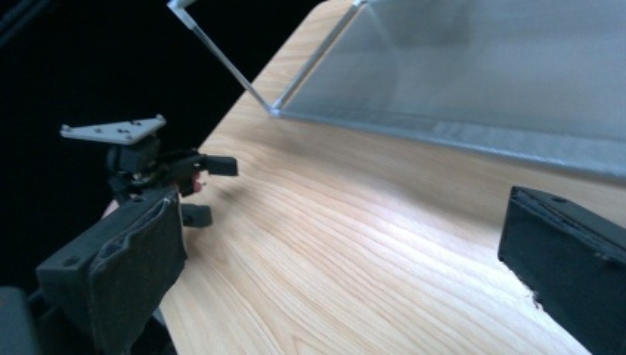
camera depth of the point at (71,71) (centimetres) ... 102.0
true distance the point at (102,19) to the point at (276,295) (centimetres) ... 116.0
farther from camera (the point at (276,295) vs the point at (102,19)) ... point at (102,19)
